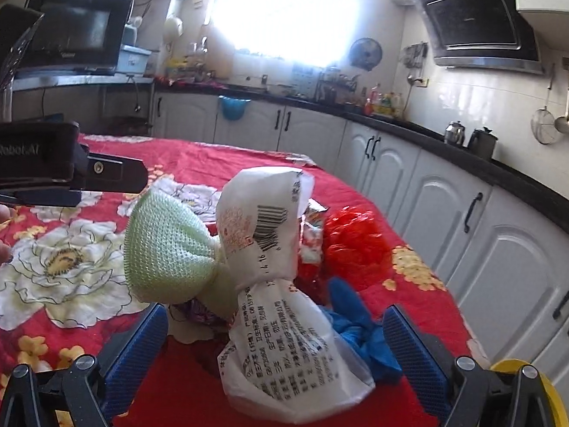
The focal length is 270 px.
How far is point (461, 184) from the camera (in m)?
0.674
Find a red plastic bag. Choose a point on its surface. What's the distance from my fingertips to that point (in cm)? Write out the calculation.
Where the fingertips would meet: at (278, 306), depth ≈ 12.9 cm
Red plastic bag: at (356, 250), depth ≈ 19.1 cm
Ahead = object depth - fingertip depth = 19.1 - 12.9 = 6.2 cm
Right of the fingertips ≈ 5.8 cm
Down from the fingertips ≈ -2.3 cm
Distance = √(ahead² + right² + down²) = √(6.2² + 5.8² + (-2.3)²) = 8.8 cm
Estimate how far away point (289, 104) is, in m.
1.533
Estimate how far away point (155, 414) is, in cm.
11.6
